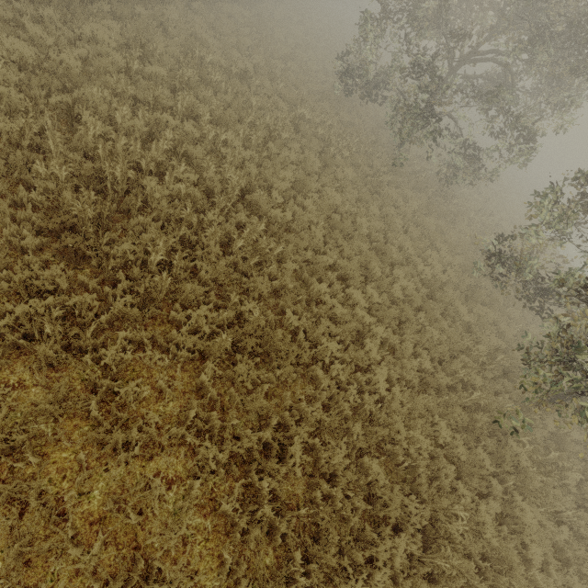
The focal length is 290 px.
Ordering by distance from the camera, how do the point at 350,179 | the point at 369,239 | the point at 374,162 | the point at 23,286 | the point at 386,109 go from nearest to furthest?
the point at 23,286, the point at 369,239, the point at 350,179, the point at 374,162, the point at 386,109

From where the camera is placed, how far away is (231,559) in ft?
12.9

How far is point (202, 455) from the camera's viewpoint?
4.41 m

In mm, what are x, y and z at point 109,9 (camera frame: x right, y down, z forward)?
(-6300, -9725, 10055)

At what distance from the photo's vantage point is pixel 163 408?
4.68m

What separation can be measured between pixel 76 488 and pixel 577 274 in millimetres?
9632

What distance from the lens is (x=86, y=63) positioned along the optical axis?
8391mm

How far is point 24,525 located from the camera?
3.36 metres

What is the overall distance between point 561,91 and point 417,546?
16.4 m

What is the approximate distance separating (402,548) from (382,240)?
28.2ft

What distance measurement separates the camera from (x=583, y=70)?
9477 millimetres

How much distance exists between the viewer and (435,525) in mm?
5688

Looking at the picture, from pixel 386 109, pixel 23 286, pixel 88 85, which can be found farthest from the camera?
pixel 386 109

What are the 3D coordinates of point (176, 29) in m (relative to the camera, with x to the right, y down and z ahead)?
(-4.78, -10.77, 11.98)

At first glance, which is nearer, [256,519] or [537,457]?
[256,519]

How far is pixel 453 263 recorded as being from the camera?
12.3 metres

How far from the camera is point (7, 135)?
18.0ft

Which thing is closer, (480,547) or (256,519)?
(256,519)

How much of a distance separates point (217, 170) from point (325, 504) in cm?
832

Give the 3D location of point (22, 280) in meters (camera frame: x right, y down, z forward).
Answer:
(-3.95, -0.19, 4.28)

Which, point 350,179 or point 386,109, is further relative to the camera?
point 386,109

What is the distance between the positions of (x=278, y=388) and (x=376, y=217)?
7.92m

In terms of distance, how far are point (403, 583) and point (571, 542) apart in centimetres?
560
